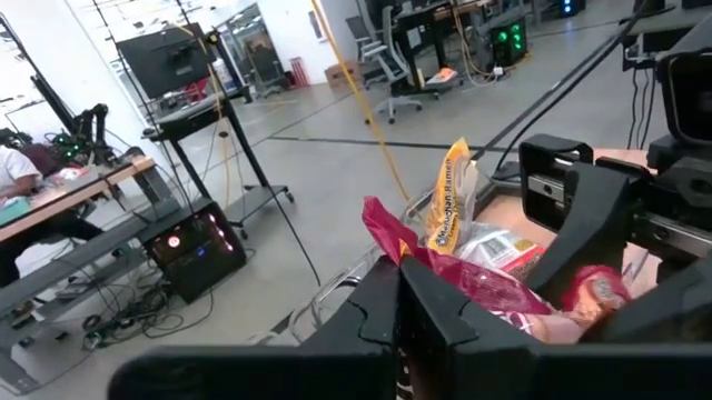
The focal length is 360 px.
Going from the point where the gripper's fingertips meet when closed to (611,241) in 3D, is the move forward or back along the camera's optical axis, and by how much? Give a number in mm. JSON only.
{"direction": "forward", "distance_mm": 49}

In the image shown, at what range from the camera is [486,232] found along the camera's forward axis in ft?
1.454

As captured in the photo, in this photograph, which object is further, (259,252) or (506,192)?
(259,252)

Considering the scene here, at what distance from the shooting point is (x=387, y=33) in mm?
3784

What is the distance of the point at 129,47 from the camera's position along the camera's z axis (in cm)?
222.5

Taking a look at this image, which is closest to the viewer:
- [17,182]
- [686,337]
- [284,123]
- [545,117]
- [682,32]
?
[686,337]

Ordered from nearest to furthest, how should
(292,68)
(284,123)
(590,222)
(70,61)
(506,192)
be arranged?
1. (590,222)
2. (506,192)
3. (70,61)
4. (284,123)
5. (292,68)

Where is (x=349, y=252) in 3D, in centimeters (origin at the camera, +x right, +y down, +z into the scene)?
(-5.3, 29.2, 212.4)

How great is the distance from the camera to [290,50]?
6801 millimetres

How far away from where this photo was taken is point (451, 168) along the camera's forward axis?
409mm

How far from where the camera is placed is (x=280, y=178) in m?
3.607

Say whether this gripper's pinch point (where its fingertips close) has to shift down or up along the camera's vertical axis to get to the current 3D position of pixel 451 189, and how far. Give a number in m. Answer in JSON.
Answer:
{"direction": "up", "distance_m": 0.035}

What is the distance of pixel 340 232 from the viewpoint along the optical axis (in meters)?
2.358

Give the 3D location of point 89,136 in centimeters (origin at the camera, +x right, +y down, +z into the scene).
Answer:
(-176.8, -44.1, 234.1)

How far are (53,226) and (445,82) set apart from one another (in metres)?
3.908

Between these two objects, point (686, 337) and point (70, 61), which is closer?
point (686, 337)

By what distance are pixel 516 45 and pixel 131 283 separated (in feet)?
15.684

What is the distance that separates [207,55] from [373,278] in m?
2.734

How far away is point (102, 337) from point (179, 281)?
1.896 feet

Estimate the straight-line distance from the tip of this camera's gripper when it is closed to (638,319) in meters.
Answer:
0.082

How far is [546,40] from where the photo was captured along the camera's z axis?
495.9 cm

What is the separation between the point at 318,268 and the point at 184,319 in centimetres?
82.8

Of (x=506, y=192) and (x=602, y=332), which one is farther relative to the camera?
(x=506, y=192)

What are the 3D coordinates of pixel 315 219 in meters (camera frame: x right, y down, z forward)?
(-0.317, 0.118, 2.628)

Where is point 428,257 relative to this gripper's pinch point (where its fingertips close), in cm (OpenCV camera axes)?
(1.2, -0.2, 0.4)

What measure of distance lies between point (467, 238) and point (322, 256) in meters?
1.823

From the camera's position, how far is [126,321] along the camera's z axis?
2184 mm
